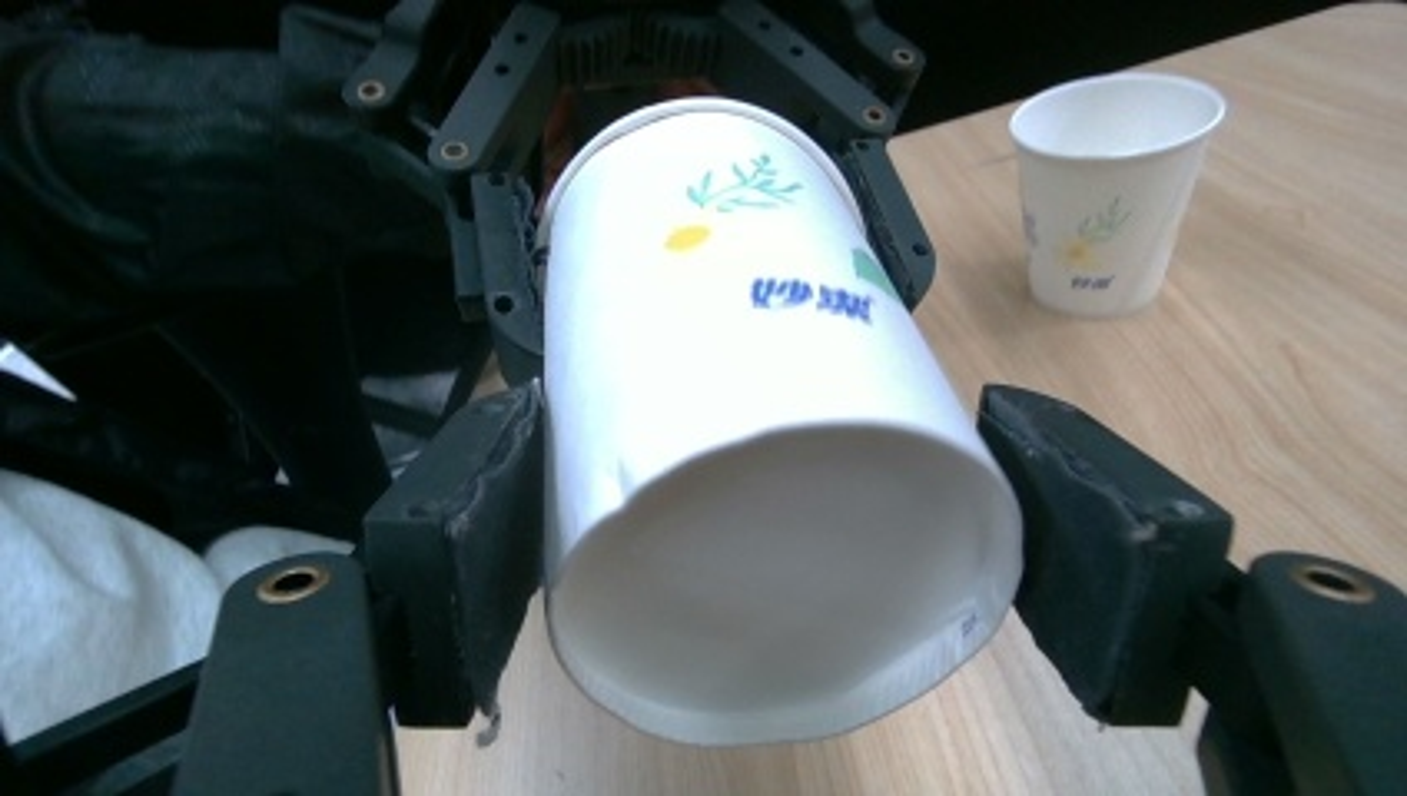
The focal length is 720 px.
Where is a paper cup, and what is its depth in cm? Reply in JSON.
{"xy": [784, 515], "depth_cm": 7.6}
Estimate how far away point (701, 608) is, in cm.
8.1
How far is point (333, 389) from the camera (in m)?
0.430
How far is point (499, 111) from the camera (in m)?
0.156
